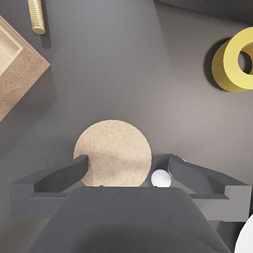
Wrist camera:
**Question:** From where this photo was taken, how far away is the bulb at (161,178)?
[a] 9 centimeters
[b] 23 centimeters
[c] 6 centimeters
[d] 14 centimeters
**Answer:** d

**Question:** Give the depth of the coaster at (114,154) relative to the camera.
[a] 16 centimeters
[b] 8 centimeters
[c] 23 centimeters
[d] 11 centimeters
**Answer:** a

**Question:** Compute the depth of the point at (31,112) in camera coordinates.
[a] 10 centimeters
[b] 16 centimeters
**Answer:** b

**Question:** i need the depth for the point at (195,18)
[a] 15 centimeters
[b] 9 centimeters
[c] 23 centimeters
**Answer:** a

